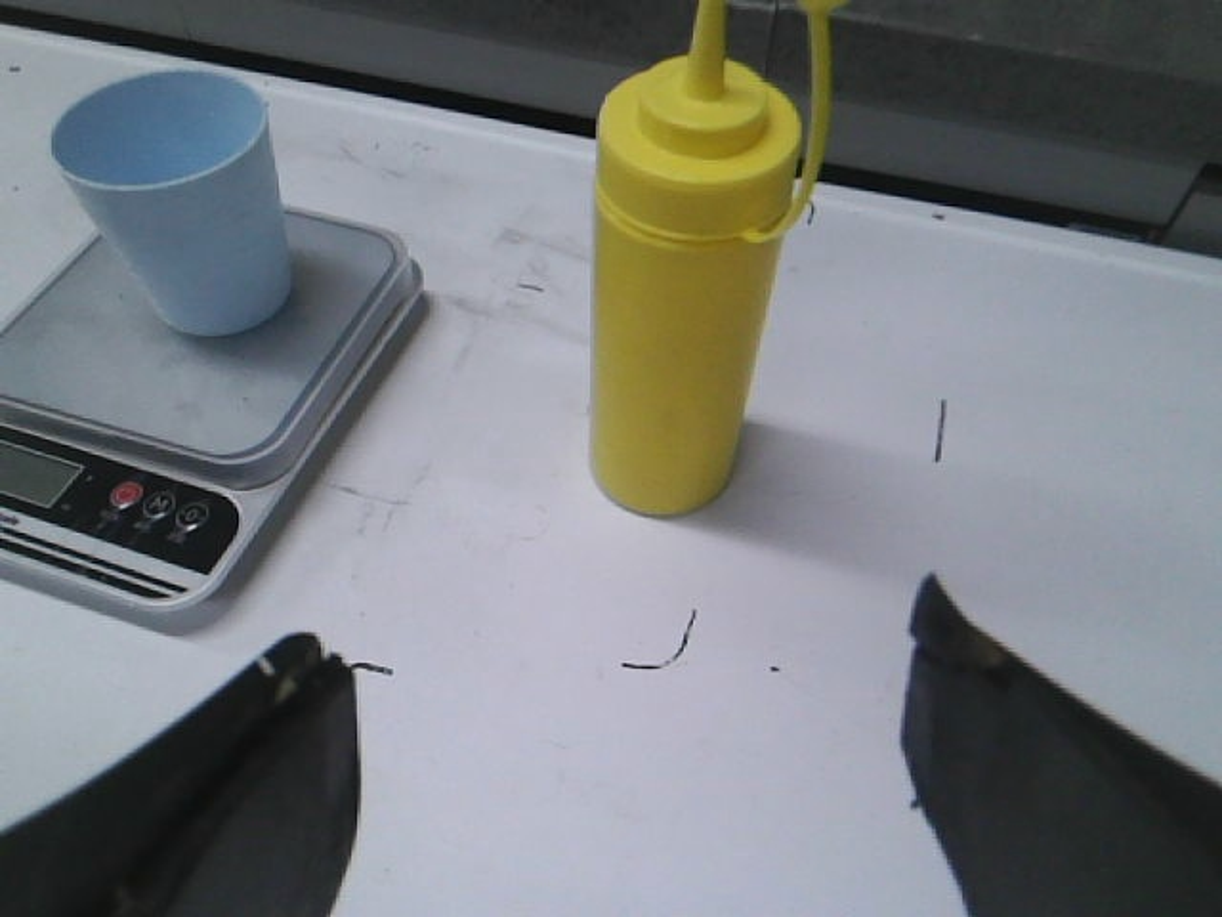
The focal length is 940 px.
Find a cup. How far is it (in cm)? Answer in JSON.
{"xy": [163, 153], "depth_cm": 38.1}
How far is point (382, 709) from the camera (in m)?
0.335
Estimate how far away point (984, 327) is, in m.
0.466
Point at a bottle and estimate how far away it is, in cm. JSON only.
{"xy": [697, 205], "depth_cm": 26.8}
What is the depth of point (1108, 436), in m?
0.424
